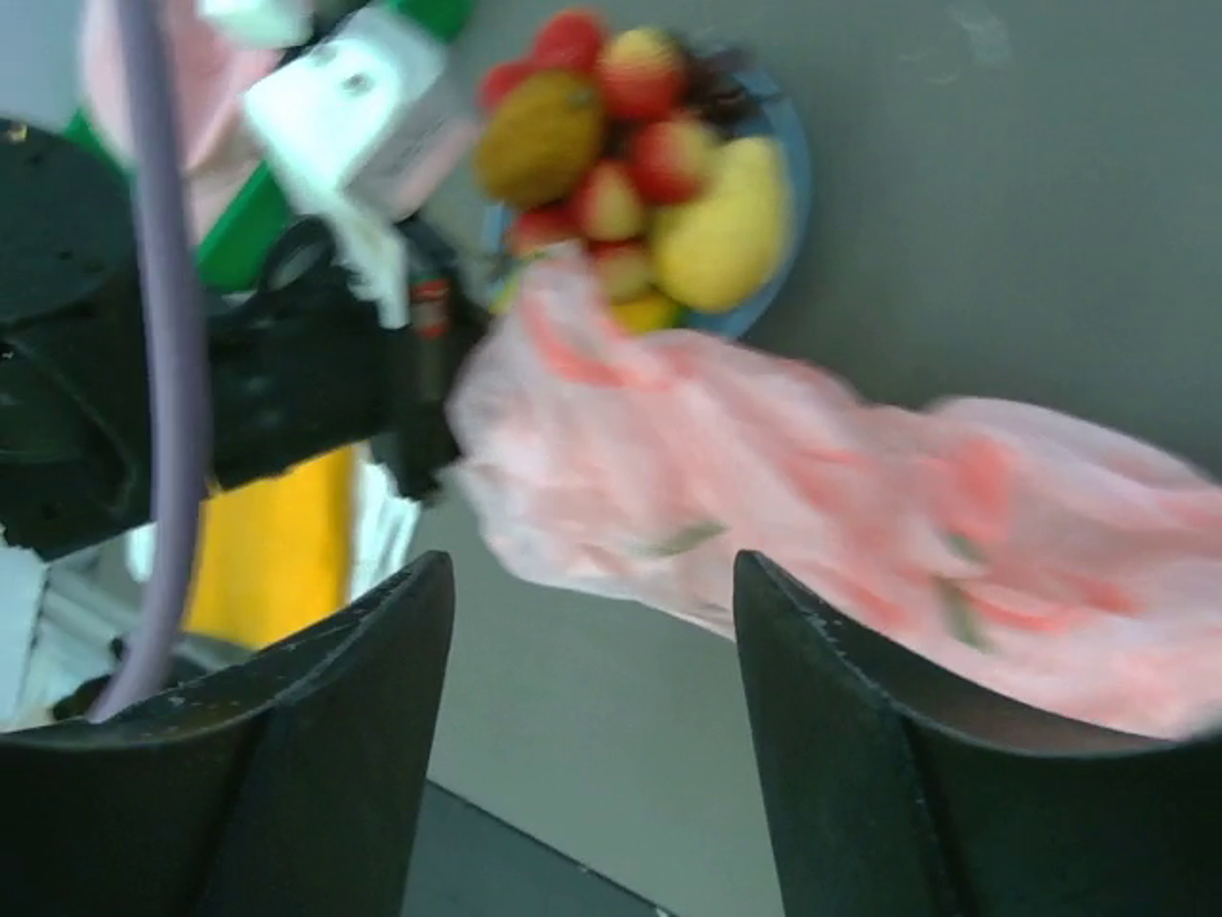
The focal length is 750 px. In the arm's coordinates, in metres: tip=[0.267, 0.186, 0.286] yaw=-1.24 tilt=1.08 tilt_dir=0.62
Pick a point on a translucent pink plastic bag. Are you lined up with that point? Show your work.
Translucent pink plastic bag: at (592, 449)
Spot straight below the gripper: (845, 567)
Error right in the image ≈ -0.043 m
Error up in the image ≈ 0.038 m
Image right, in the arm's axes = (cos(yaw), sin(yaw)) = (cos(-1.24), sin(-1.24)) = (0.325, -0.946)
Image up, in the arm's axes = (-sin(yaw), cos(yaw)) = (0.946, 0.325)
Move = error right × image right + error up × image up = -0.043 × (0.325, -0.946) + 0.038 × (0.946, 0.325) = (0.022, 0.053) m
Goal = tip + move = (0.267, 0.186) + (0.022, 0.053) = (0.289, 0.239) m
Distance to move = √(0.022² + 0.053²) = 0.057 m
Lined up (within 0.02 m)? 0.057 ≥ 0.02, so no
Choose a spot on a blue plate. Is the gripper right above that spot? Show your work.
Blue plate: at (778, 123)
Spot straight below the gripper: (845, 567)
Error right in the image ≈ -0.021 m
Error up in the image ≈ 0.240 m
Image right, in the arm's axes = (cos(yaw), sin(yaw)) = (cos(-1.24), sin(-1.24)) = (0.325, -0.946)
Image up, in the arm's axes = (-sin(yaw), cos(yaw)) = (0.946, 0.325)
Move = error right × image right + error up × image up = -0.021 × (0.325, -0.946) + 0.240 × (0.946, 0.325) = (0.220, 0.098) m
Goal = tip + move = (0.267, 0.186) + (0.220, 0.098) = (0.487, 0.284) m
Distance to move = √(0.220² + 0.098²) = 0.241 m
Lined up (within 0.02 m)? 0.241 ≥ 0.02, so no
